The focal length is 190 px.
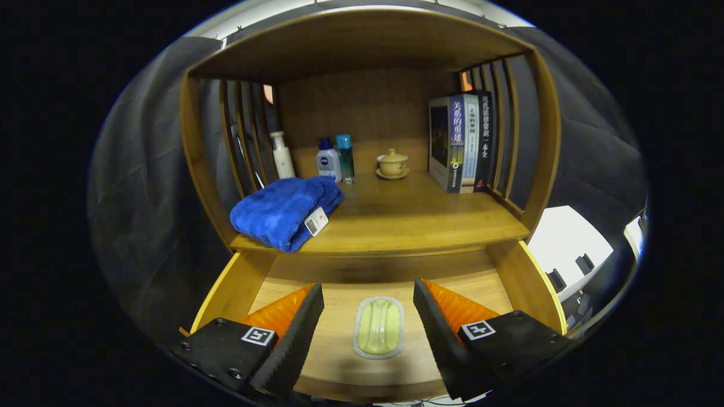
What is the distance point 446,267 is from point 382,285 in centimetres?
14.1

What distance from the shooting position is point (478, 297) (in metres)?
0.27

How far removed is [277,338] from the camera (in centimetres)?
6.3

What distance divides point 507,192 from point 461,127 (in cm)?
17.9

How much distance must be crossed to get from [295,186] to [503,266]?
1.441 ft

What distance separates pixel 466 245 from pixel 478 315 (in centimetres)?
20.1

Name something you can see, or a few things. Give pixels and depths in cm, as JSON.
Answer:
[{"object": "saucer", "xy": [393, 174], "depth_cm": 49.7}, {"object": "white tag", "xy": [316, 221], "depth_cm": 31.5}, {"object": "countertop", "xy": [409, 222], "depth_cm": 32.0}, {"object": "blue cap", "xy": [325, 144], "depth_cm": 47.5}]

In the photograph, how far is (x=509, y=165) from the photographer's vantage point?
291 mm

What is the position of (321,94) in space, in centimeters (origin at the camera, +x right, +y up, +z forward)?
(-11.8, 35.9, 46.5)

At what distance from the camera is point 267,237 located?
0.26 m

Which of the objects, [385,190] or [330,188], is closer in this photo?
[330,188]

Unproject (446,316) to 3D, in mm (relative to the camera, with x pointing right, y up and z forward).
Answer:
(47, -72, 83)

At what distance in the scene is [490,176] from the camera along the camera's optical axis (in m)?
0.37

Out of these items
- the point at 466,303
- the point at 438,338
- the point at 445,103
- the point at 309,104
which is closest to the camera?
the point at 438,338

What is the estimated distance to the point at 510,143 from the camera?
0.27 meters

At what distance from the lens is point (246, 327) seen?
62mm

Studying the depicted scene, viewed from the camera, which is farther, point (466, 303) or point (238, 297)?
point (238, 297)

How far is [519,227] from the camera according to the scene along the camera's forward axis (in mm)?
256
